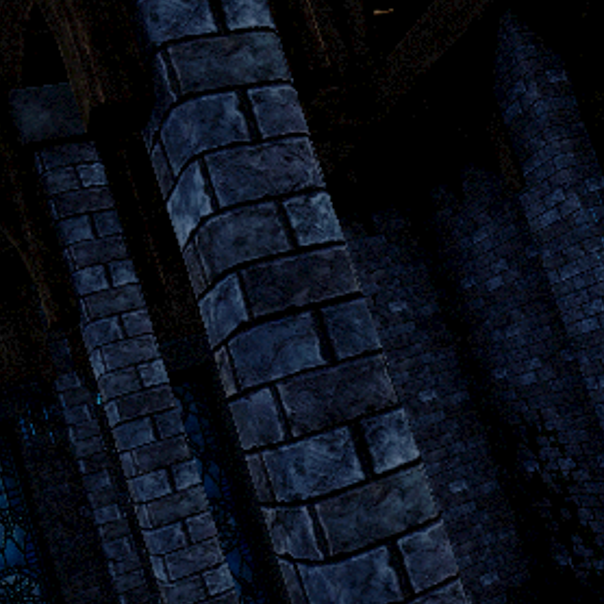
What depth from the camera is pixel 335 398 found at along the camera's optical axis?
2347 mm

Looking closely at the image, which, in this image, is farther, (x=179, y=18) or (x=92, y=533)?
(x=92, y=533)

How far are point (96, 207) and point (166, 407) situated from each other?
5.39ft

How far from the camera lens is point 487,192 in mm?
11075

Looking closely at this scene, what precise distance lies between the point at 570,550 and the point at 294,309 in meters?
10.3

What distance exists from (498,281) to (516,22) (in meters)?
3.53

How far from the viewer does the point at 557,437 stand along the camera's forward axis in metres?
10.8

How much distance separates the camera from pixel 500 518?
38.1 ft

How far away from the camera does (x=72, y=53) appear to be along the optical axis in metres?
2.50

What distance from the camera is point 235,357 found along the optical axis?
2.45 meters

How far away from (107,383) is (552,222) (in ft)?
22.2

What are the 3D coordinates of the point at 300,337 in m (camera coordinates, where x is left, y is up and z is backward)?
(0.02, -0.13, -2.36)

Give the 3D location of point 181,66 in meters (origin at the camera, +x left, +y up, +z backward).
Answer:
(0.43, 0.80, -2.48)

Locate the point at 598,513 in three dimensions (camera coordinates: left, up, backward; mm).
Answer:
(-4223, -3117, -10356)

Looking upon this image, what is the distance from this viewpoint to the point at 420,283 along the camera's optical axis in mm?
12234

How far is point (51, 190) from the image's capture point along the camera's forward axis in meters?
5.29

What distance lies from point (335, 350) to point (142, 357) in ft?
10.2

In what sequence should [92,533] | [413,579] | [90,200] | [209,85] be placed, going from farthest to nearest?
[92,533]
[90,200]
[209,85]
[413,579]

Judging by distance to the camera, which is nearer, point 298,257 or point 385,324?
point 298,257

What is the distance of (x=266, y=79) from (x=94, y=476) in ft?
25.7

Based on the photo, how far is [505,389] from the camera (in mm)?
11559

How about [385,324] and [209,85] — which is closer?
[209,85]

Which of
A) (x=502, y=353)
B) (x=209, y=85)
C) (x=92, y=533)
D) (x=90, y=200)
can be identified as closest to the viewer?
(x=209, y=85)
